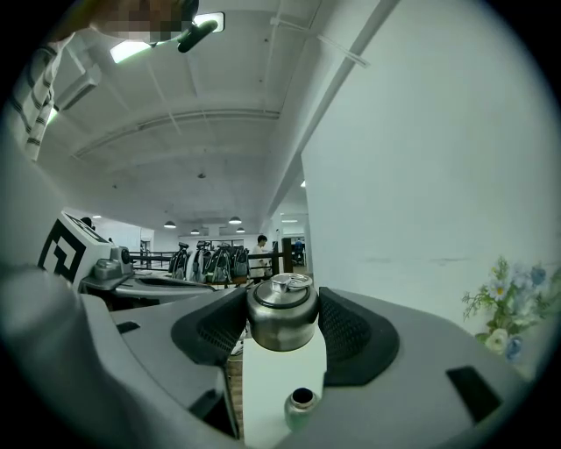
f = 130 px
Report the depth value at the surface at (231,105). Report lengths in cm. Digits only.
171.3
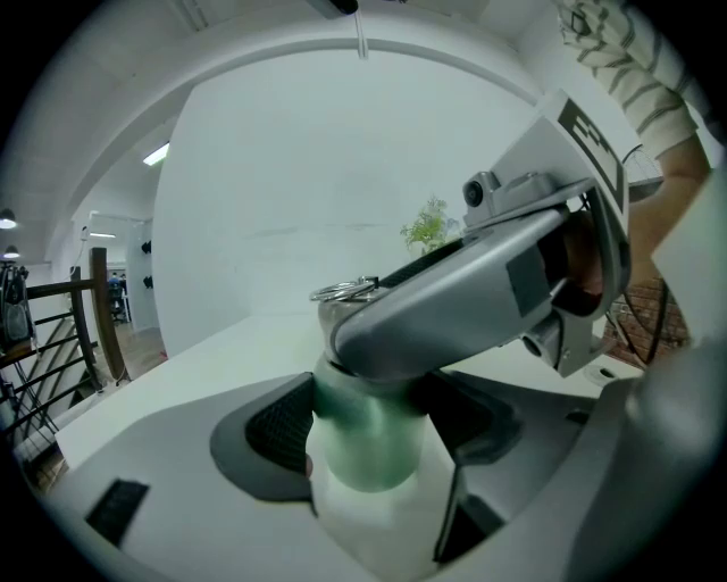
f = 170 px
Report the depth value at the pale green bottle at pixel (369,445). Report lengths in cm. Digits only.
8.5
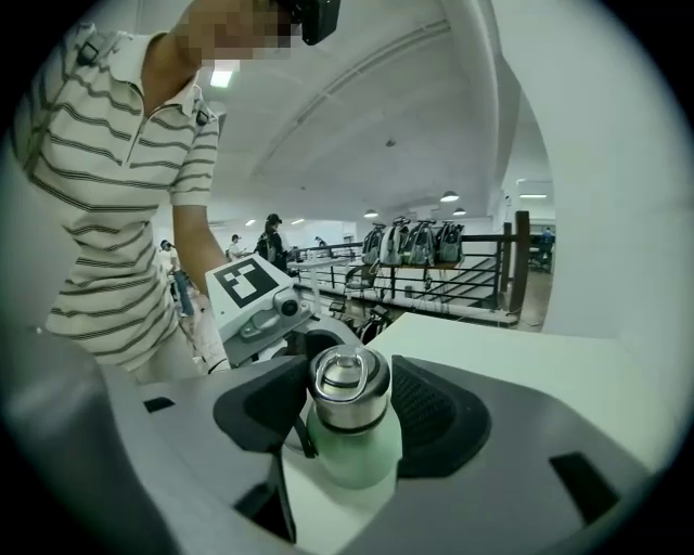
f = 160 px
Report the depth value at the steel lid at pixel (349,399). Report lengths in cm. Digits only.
7.4
